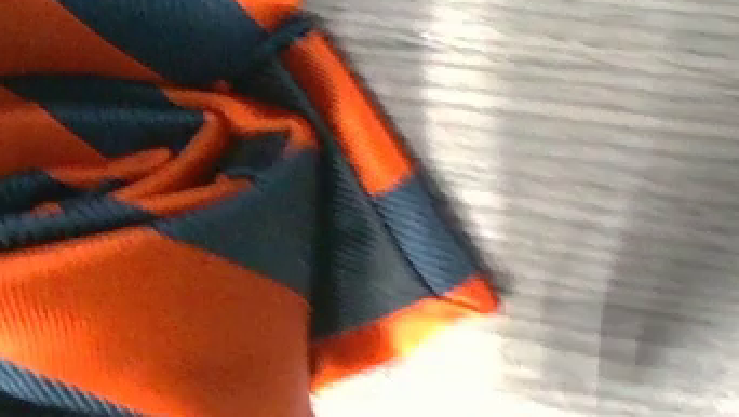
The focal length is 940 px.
Please verify whether the lens is less than 6 cm from pixel (632,65). (yes/no)
=> No.
Pixel (482,240) and pixel (359,59): distance (centimetres)? Leave out the unit.
=> 3
Verify: pixel (70,299) has smaller depth from the camera than pixel (310,217). (yes/no)
=> Yes.
Tell me the distance from the viewpoint to pixel (249,14). Use centimetres. Leave out the unit.
=> 13
How far into the scene is pixel (305,329), counting from the camera (centimetres)? Leave out the unit.
=> 14
How much distance lies between pixel (70,299) and pixel (305,329), point to point (centimetres)? Leave out the unit.
=> 4
